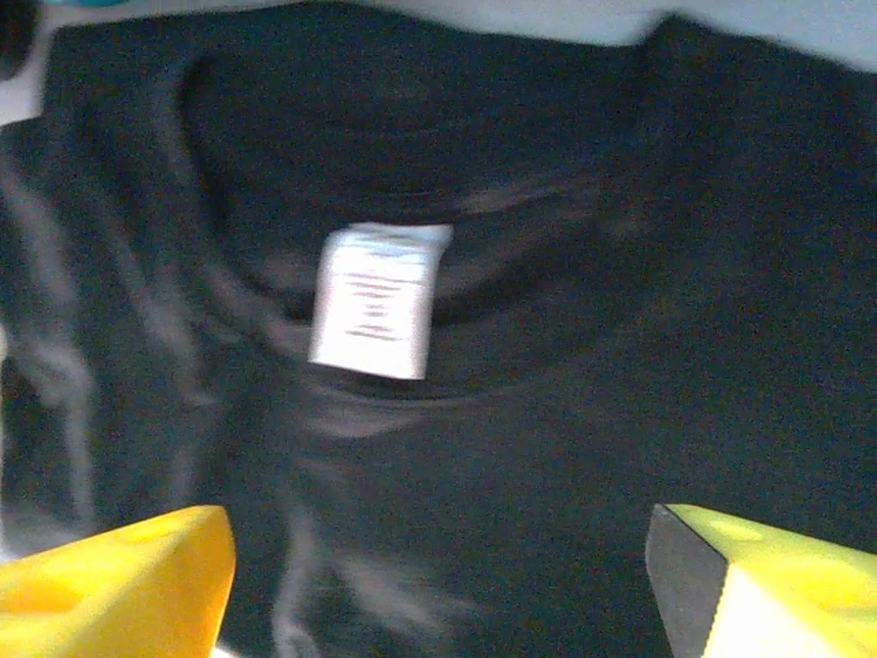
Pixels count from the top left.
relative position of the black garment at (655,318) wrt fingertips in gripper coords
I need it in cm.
5.6 centimeters to the right, 1.4 centimeters up, 5.9 centimeters forward
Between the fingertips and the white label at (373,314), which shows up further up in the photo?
The white label at (373,314)
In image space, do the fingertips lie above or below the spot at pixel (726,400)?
Below
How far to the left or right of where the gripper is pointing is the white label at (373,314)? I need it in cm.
1.9 centimeters to the left
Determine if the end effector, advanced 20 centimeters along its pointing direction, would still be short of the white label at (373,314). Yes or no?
No
